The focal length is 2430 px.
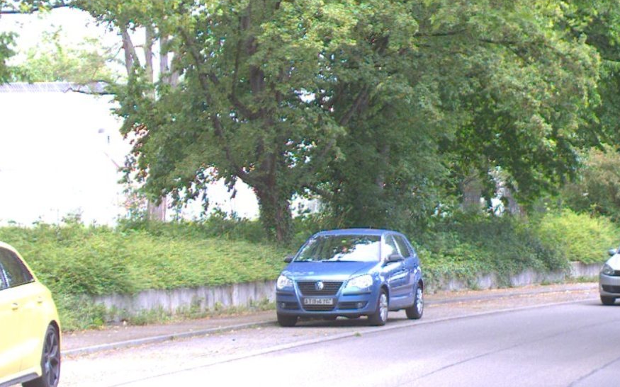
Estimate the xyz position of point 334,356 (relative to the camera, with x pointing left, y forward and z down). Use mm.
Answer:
(-294, 29261, 1954)

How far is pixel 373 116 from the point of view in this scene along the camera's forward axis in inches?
1908

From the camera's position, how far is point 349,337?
32.7m

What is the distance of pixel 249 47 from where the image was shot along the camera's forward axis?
1912 inches

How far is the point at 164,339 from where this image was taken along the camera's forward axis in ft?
103

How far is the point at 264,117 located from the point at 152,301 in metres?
19.0

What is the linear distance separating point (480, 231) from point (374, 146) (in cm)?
638

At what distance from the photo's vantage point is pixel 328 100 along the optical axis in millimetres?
49031

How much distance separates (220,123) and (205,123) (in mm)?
292

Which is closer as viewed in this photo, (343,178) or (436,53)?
(436,53)

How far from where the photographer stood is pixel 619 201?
64.7m

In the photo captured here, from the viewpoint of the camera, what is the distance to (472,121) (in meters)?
48.6

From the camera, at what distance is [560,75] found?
44248 mm

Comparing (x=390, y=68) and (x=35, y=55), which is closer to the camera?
(x=35, y=55)

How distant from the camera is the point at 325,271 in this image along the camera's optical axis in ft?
120

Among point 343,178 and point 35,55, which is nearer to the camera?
point 35,55

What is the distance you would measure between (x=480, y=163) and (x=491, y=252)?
5473mm

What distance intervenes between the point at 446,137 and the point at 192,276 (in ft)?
49.8

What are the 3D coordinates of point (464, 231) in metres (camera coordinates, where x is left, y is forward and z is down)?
(-3.36, 52.61, 0.82)

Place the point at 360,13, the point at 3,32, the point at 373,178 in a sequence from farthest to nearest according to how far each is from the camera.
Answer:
the point at 373,178 → the point at 360,13 → the point at 3,32

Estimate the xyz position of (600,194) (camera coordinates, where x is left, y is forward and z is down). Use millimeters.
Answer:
(-7872, 65663, 28)

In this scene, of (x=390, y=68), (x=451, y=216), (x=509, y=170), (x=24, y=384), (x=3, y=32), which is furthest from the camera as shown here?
(x=509, y=170)

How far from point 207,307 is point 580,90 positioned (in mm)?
11227
